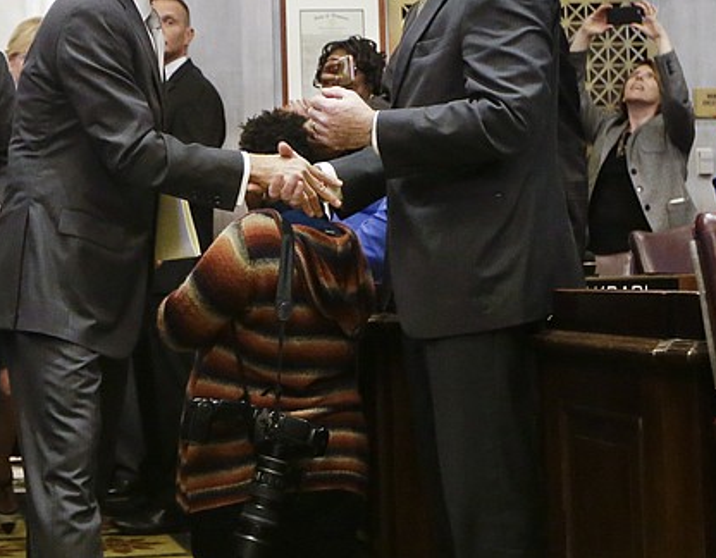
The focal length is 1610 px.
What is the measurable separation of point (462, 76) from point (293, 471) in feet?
3.29

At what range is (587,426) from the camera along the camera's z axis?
3.25 m

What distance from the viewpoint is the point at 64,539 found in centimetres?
344

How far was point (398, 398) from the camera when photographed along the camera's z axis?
14.4ft

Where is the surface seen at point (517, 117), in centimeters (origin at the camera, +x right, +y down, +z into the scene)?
(33, -34, 340)

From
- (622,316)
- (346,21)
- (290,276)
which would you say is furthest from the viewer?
(346,21)

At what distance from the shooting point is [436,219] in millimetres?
3489

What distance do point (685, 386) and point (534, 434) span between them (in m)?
0.71

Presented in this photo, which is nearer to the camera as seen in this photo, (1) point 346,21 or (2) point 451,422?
(2) point 451,422

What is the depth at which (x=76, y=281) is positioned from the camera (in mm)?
3471

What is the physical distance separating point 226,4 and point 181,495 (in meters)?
3.20

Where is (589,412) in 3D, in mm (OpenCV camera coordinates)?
(455, 263, 3236)

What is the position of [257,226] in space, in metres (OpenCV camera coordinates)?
(-0.24, -0.12, 3.82)

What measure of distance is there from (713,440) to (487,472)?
0.74 metres

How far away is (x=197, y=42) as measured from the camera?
6651mm

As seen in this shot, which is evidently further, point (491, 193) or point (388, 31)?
point (388, 31)

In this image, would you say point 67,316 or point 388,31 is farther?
point 388,31

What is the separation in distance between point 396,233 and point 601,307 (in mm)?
572

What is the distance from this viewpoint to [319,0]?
22.5 feet

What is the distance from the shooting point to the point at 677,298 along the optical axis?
2.96 m

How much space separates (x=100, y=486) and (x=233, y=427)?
1.20 feet

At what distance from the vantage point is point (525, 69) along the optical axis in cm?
345

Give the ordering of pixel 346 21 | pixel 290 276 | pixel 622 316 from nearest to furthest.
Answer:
pixel 622 316 → pixel 290 276 → pixel 346 21
